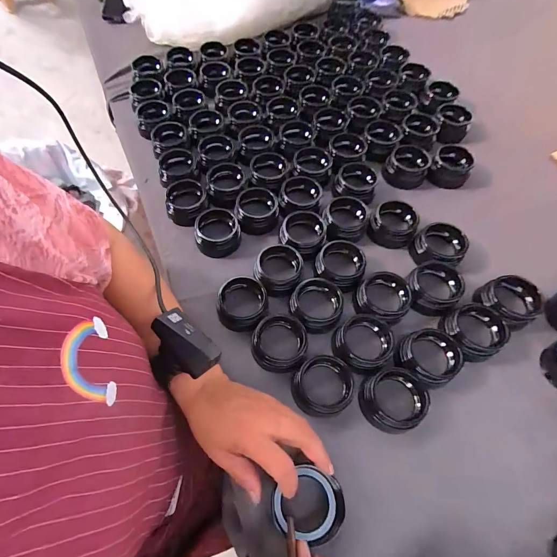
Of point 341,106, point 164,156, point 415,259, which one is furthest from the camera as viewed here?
point 341,106

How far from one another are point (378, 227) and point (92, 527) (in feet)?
1.567

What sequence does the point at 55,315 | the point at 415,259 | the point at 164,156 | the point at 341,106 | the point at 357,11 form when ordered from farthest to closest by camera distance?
the point at 357,11, the point at 341,106, the point at 164,156, the point at 415,259, the point at 55,315

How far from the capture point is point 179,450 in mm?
309

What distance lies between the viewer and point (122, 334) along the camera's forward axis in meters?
0.291

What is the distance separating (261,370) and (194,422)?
11.5 cm

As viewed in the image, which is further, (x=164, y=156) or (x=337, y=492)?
(x=164, y=156)

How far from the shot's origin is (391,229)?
19.71 inches

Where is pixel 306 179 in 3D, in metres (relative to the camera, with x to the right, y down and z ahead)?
(0.036, -0.147, 0.512)

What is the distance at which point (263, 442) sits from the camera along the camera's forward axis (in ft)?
0.916

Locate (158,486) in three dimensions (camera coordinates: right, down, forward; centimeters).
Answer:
(-11.0, 18.9, 26.7)

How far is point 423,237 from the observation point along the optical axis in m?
0.489

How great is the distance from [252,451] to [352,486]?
13.3cm

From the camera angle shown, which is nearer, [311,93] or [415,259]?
[415,259]

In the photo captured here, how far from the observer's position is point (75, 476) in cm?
18.0

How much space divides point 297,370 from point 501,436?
0.239 m

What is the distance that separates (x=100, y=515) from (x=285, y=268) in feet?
1.140

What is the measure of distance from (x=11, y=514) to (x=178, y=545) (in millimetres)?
280

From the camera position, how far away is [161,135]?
0.571 meters

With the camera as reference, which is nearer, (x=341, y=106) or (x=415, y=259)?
(x=415, y=259)

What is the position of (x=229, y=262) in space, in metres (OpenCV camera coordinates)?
(-0.074, -0.020, 0.457)

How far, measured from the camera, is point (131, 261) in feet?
1.099

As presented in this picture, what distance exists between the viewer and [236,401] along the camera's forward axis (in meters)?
0.301
